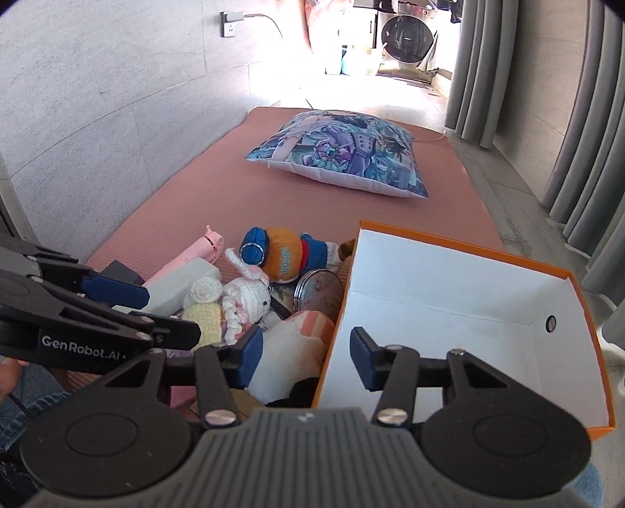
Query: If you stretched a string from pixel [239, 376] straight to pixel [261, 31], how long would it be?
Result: Looks like 119.8 cm.
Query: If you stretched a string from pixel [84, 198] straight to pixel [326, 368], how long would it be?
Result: Looks like 48.5 cm.
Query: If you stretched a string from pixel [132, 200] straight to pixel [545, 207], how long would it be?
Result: Looks like 104.8 cm.
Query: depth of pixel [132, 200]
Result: About 52.3 cm from the camera.
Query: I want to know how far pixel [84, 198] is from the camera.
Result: The camera is 39.2 cm from pixel [84, 198].
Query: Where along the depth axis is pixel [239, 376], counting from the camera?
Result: About 9.2 cm from the camera.
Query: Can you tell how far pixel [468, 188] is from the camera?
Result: That's 63.3 cm.
